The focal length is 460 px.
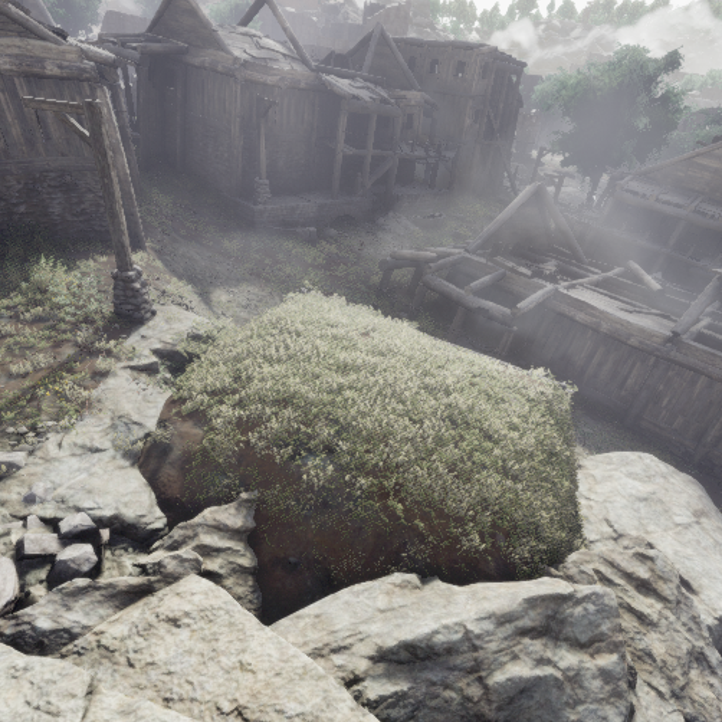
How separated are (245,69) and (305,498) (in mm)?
22735

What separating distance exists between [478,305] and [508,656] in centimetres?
1380

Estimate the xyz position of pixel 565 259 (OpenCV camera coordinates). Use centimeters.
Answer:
(1062, -515, 2391)

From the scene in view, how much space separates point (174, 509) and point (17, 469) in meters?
2.54

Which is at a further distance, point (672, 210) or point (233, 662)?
point (672, 210)

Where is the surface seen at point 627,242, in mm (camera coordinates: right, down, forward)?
(17628, -7710, 30458)

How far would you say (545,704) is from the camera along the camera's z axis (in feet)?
19.8

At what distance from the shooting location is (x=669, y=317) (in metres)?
17.2

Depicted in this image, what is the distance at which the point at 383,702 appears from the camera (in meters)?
5.67

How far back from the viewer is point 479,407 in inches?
402

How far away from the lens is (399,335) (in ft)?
39.2

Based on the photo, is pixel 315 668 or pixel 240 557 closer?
pixel 315 668

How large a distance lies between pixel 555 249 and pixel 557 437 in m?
18.9

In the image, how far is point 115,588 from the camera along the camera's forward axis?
6346 millimetres

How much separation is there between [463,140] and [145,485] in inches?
1394

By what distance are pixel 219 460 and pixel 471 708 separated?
18.2 ft

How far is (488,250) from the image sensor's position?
22.4 m

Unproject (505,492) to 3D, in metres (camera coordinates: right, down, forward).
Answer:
(2.80, 2.56, 8.59)

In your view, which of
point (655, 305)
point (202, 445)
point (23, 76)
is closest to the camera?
point (202, 445)

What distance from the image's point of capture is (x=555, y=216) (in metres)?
23.0

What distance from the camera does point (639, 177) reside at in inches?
1235

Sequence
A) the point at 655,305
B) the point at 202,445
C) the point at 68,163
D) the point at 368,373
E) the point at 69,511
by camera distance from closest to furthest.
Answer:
1. the point at 69,511
2. the point at 202,445
3. the point at 368,373
4. the point at 68,163
5. the point at 655,305

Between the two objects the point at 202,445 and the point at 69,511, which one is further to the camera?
the point at 202,445
